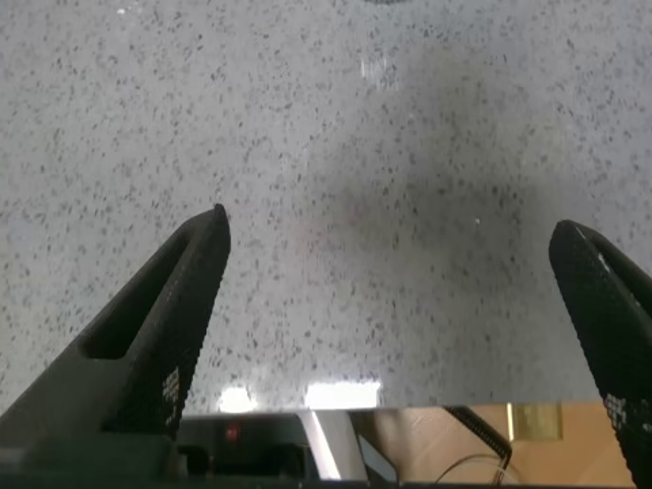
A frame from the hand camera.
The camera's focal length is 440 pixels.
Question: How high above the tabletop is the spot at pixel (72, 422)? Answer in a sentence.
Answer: The spot at pixel (72, 422) is 18.9 centimeters above the tabletop.

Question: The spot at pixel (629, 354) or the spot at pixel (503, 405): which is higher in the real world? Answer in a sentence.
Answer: The one that's higher is the spot at pixel (629, 354).

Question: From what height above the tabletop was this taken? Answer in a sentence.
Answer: The lens's height over the tabletop is 25.0 centimeters.

